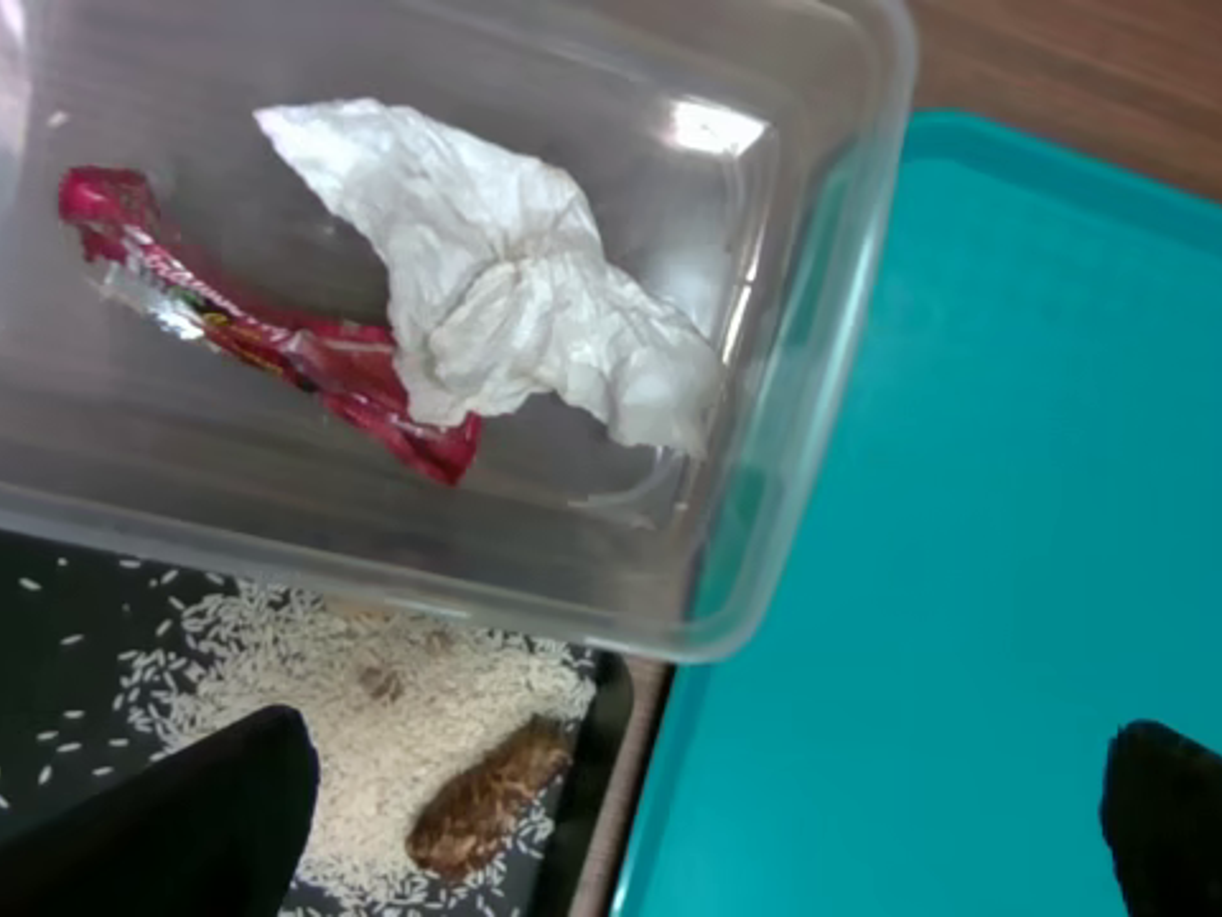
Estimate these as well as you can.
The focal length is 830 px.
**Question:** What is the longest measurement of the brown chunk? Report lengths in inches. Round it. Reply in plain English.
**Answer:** I'd guess 3 in.

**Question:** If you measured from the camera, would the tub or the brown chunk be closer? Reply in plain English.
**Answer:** The tub is nearer the lens.

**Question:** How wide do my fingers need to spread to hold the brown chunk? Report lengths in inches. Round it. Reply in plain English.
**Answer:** Maybe 1 in.

